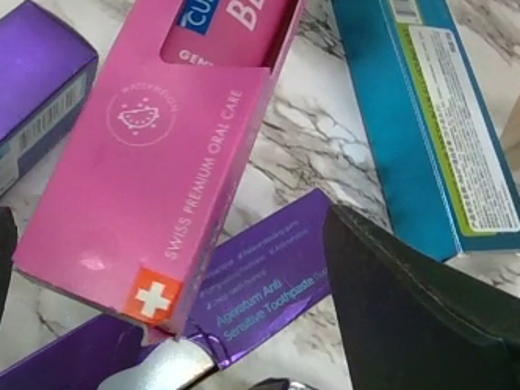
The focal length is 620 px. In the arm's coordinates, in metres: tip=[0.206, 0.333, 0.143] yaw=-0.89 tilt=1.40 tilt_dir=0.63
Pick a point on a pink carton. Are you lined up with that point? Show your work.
Pink carton: pixel (126, 224)
Where the gripper would land if it went straight down: (165, 222)
Offset right in the picture ≈ -0.013 m
Offset up in the picture ≈ -0.009 m
Picture right, in the arm's axes = (cos(yaw), sin(yaw)) = (cos(-0.89), sin(-0.89)) = (0.629, -0.777)
Picture up, in the arm's axes = (-sin(yaw), cos(yaw)) = (0.777, 0.629)
Move = offset right × picture right + offset up × picture up = -0.013 × (0.629, -0.777) + (-0.009) × (0.777, 0.629) = (-0.015, 0.004) m
New position = tip + move = (0.206, 0.333) + (-0.015, 0.004) = (0.191, 0.337) m
Distance to move = √((-0.015)² + 0.004²) = 0.016 m
Lined up (within 0.02 m)? 0.016 < 0.02, so yes
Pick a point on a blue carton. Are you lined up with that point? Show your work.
Blue carton: pixel (448, 188)
Where the gripper would land if it went straight down: (165, 222)
Offset right in the picture ≈ 0.163 m
Offset up in the picture ≈ 0.068 m
Picture right, in the arm's axes = (cos(yaw), sin(yaw)) = (cos(-0.89), sin(-0.89)) = (0.629, -0.777)
Picture up, in the arm's axes = (-sin(yaw), cos(yaw)) = (0.777, 0.629)
Move = offset right × picture right + offset up × picture up = 0.163 × (0.629, -0.777) + 0.068 × (0.777, 0.629) = (0.155, -0.084) m
New position = tip + move = (0.206, 0.333) + (0.155, -0.084) = (0.361, 0.249) m
Distance to move = √(0.155² + (-0.084)²) = 0.176 m
Lined up (within 0.02 m)? 0.176 ≥ 0.02, so no
